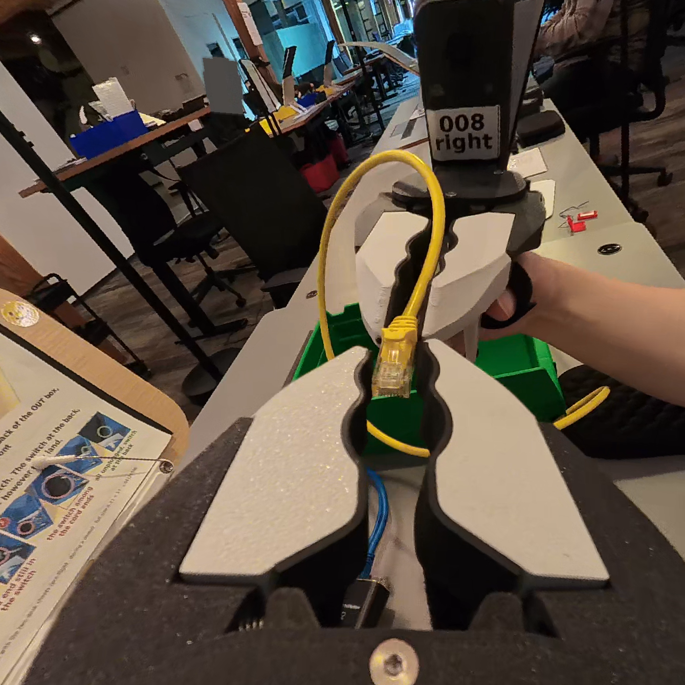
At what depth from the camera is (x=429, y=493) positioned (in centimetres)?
7.3

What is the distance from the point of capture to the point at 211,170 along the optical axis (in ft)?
4.856

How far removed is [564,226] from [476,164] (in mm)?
672

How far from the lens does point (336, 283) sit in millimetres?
1018

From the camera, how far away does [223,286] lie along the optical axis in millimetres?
3219

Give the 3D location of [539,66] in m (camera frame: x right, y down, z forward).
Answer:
(0.869, -1.186, 1.778)

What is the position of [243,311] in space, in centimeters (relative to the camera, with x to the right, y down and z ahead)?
(-65.2, -20.1, 302.8)

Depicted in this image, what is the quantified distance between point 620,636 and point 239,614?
0.053m

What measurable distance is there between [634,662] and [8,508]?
0.410 metres

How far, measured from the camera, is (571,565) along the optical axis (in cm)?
5.7

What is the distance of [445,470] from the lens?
0.077 meters

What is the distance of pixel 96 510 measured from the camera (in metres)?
0.363

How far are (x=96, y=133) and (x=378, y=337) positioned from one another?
2540 mm

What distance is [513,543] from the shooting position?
6.2 cm

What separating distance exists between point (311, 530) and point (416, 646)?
2.6 cm

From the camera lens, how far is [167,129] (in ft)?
7.943

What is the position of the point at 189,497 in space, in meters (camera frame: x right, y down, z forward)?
(-0.027, 0.028, 0.077)
